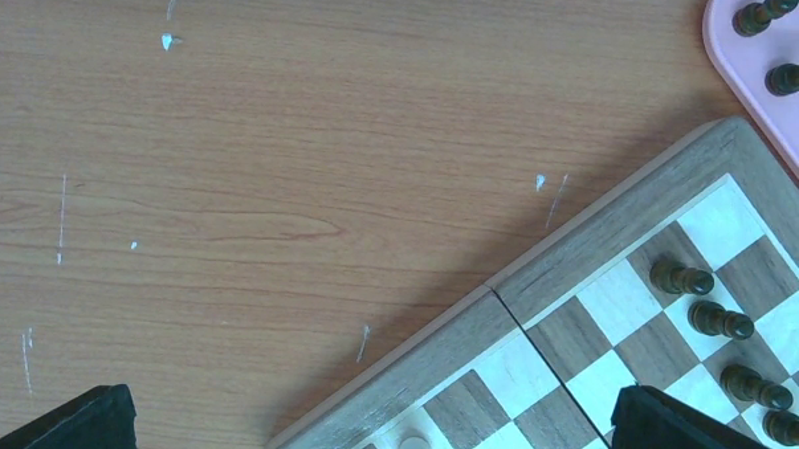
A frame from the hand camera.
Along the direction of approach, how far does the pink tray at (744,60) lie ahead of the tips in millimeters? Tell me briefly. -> About 203 mm.
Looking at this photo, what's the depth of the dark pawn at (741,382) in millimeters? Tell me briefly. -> Its depth is about 232 mm.
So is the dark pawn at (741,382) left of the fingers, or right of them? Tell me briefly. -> Right!
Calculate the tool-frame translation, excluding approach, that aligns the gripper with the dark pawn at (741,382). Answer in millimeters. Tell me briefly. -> Go 167 mm to the right and 88 mm down.
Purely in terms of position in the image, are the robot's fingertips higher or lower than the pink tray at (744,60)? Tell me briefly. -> In the image, the robot's fingertips appear lower than the pink tray at (744,60).
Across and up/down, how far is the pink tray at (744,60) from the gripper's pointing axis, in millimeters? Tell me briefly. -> Shift 189 mm to the right and 41 mm up.
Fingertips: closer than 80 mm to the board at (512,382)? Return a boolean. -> False
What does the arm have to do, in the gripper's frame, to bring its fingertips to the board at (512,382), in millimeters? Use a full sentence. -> Shift 65 mm to the right, 93 mm down and 118 mm forward.
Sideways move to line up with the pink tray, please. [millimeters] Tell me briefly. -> 189 mm to the right, roughly.
